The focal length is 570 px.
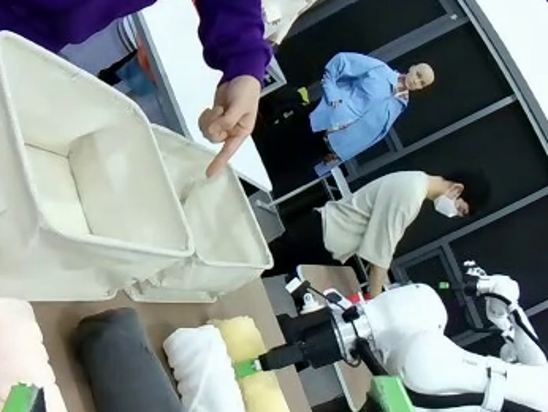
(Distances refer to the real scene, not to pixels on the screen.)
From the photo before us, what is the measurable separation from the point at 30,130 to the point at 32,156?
38 mm

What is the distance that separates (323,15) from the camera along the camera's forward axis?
4.743 m

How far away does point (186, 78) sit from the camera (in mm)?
1486

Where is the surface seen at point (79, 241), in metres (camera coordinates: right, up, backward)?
(-0.164, -0.030, -0.466)

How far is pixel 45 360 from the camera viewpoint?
0.438m

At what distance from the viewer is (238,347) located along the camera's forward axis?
35.18 inches

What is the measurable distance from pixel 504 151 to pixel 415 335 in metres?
3.741

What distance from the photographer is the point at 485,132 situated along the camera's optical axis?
4230mm

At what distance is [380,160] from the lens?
4444 millimetres

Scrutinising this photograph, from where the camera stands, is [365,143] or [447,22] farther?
[447,22]

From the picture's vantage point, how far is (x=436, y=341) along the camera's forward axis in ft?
2.664

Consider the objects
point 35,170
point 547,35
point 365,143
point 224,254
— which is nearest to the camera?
point 35,170

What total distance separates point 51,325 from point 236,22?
498 mm

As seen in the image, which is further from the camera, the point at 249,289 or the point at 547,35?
the point at 547,35

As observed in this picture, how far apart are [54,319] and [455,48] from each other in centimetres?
439.0

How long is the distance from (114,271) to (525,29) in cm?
436.7

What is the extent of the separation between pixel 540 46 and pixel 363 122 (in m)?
2.170

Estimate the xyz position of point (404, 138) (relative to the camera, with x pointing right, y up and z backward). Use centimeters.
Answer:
(103.2, 52.9, -442.2)

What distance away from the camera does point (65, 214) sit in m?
0.680

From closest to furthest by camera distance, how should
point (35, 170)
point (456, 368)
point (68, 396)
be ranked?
point (68, 396)
point (35, 170)
point (456, 368)

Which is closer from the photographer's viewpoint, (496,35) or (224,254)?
(224,254)

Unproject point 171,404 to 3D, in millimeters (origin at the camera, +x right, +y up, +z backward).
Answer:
(-103, -207, -564)

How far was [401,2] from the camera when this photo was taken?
455.2 centimetres
